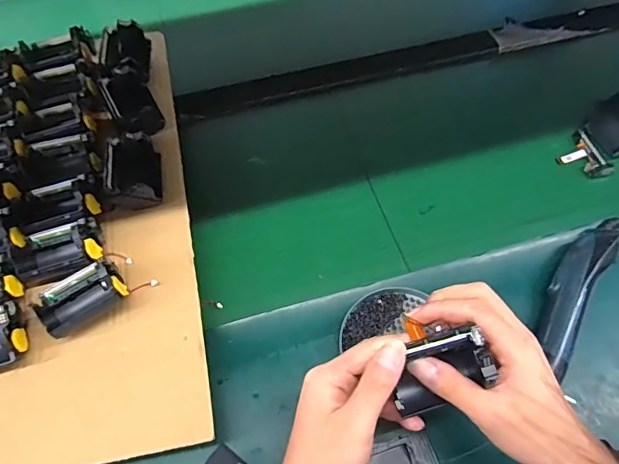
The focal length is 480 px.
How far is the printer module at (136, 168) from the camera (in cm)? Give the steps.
Opposite edges: (132, 137), (132, 208)
True size ≈ 7.2 cm
Size in pixels = 208 − 137 = 71 px
Depth = focal length × true size ÷ size in pixels = 480 × 7.2 ÷ 71 = 48.7 cm
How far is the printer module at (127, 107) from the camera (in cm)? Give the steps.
Opposite edges: (116, 71), (149, 135)
True size ≈ 7.9 cm
Size in pixels = √((149 − 116)² + (135 − 71)²) = 72 px
Depth = focal length × true size ÷ size in pixels = 480 × 7.9 ÷ 72 = 52.7 cm
